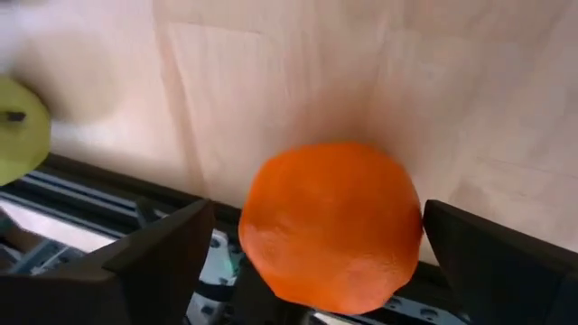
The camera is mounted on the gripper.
1. Are both of these false from the camera's view: 'the green fruit at x=24, y=117 is left of the gripper' and 'the gripper is right of the green fruit at x=24, y=117'?
no
2. If a background remover erased everything farther away than the nearer of the orange at x=330, y=227 and the green fruit at x=24, y=117, would the orange at x=330, y=227 survive?
yes
3. Suppose you list the objects from nearest to farthest relative to the camera. Is the green fruit at x=24, y=117 listed earlier than the orange at x=330, y=227?
no
4. Mirror the photo across its vertical centre line. From the orange at x=330, y=227, which way is the green fruit at x=24, y=117 now, right or left?
right
5. If a loop walks image rows from top to bottom, which of the orange at x=330, y=227 or the green fruit at x=24, y=117 does it hit first?
the green fruit
